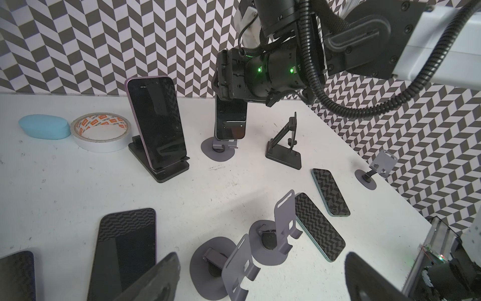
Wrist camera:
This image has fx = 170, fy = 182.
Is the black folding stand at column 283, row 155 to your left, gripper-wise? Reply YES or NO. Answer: NO.
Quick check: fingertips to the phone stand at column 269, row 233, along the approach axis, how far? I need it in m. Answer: 0.176 m forward.
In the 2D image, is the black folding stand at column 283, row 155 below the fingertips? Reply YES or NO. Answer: NO.
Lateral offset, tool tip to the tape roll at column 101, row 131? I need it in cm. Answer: 33.6 cm to the left.
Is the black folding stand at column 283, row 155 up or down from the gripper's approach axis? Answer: It's down.
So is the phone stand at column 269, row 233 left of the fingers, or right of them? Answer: That's right.
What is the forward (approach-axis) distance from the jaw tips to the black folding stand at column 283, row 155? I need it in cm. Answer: 40.5 cm more.
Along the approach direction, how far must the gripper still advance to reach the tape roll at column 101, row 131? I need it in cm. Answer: The tape roll at column 101, row 131 is 29.4 cm ahead.
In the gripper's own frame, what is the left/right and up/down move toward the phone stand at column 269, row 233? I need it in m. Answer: Move the gripper 0.023 m to the right and 0.173 m down.
